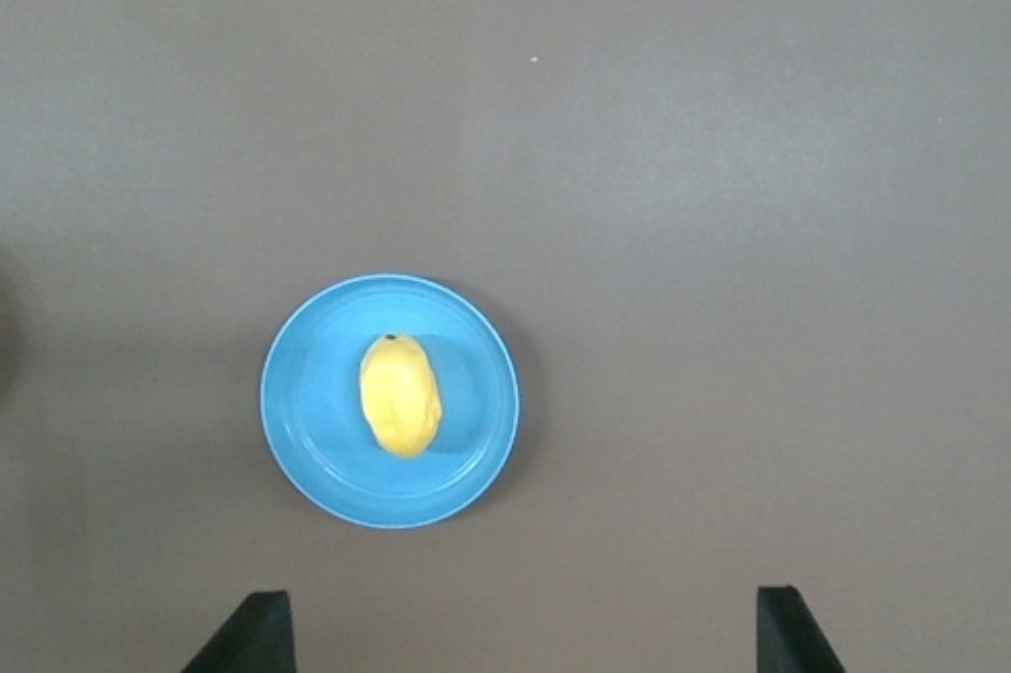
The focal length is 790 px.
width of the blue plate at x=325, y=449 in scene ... 19.7 cm
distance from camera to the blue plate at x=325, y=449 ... 62.1 cm
